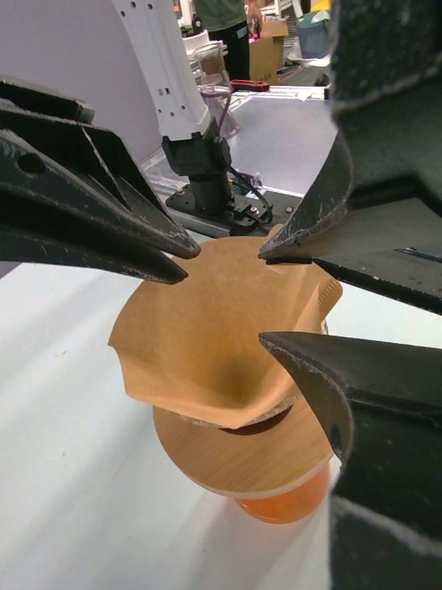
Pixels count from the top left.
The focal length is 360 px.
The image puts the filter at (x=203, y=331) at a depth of 0.214 m.
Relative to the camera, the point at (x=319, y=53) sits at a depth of 3.703 m.
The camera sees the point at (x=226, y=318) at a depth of 0.216 m.
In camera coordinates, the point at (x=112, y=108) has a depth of 0.752 m.
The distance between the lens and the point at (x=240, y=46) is 1.900 m.
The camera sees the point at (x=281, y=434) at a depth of 0.194 m.
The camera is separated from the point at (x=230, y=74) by 1.950 m.
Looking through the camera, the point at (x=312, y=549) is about 0.270 m away.
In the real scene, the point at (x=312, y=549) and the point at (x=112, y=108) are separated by 0.814 m, point to point.
